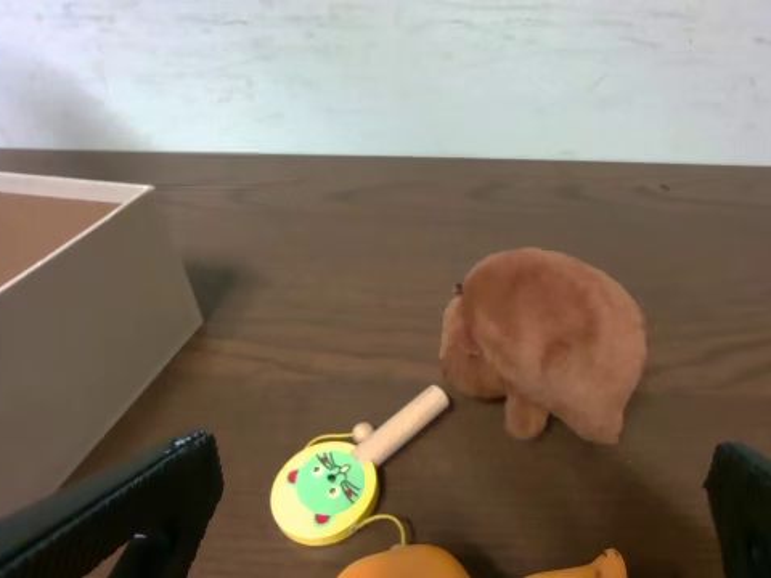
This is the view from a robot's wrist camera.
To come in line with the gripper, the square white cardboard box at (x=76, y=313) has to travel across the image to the right.
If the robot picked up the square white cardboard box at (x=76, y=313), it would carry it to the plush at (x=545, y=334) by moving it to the right in the frame.
